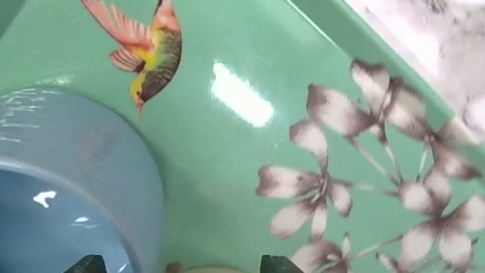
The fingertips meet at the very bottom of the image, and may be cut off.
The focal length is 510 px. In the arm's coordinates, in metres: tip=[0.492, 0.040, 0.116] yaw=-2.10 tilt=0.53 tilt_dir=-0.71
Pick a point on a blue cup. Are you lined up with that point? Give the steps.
Blue cup: at (32, 169)
Going straight down, the gripper lands at: (166, 170)
Offset right in the picture ≈ -0.042 m
Offset up in the picture ≈ 0.028 m
Picture right, in the arm's axes = (cos(yaw), sin(yaw)) = (cos(-2.10), sin(-2.10)) = (-0.505, -0.863)
Picture up, in the arm's axes = (-sin(yaw), cos(yaw)) = (0.863, -0.505)
Move = offset right * picture right + offset up * picture up = -0.042 * (-0.505, -0.863) + 0.028 * (0.863, -0.505) = (0.045, 0.022) m
Goal = tip + move = (0.492, 0.040) + (0.045, 0.022) = (0.537, 0.062) m
Length of the move = sqrt(0.045^2 + 0.022^2) = 0.050 m
Lined up (within 0.02 m)? 0.050 >= 0.02, so no
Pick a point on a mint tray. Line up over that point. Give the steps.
Mint tray: at (301, 146)
Going straight down, the gripper lands at: (166, 170)
Offset right in the picture ≈ 0.063 m
Offset up in the picture ≈ 0.010 m
Picture right, in the arm's axes = (cos(yaw), sin(yaw)) = (cos(-2.10), sin(-2.10)) = (-0.505, -0.863)
Picture up, in the arm's axes = (-sin(yaw), cos(yaw)) = (0.863, -0.505)
Move = offset right * picture right + offset up * picture up = 0.063 * (-0.505, -0.863) + 0.010 * (0.863, -0.505) = (-0.023, -0.059) m
Goal = tip + move = (0.492, 0.040) + (-0.023, -0.059) = (0.469, -0.019) m
Length of the move = sqrt((-0.023)^2 + (-0.059)^2) = 0.063 m
Lined up to begin with (within 0.02 m)? 0.063 >= 0.02, so no
